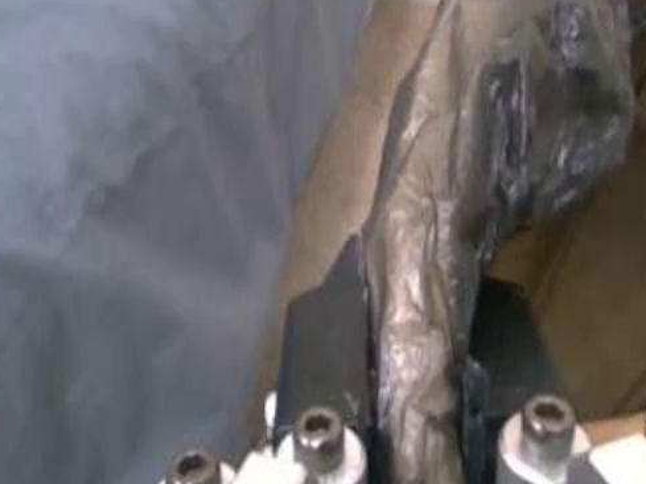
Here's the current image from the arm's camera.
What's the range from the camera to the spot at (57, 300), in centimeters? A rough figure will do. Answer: 27
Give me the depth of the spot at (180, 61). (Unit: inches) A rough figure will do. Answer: 14
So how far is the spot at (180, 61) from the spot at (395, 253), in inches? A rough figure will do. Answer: 10
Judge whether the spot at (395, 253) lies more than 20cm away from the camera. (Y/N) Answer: N.
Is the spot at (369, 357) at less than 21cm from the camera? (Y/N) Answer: Y.
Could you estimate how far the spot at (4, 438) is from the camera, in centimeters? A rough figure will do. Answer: 26
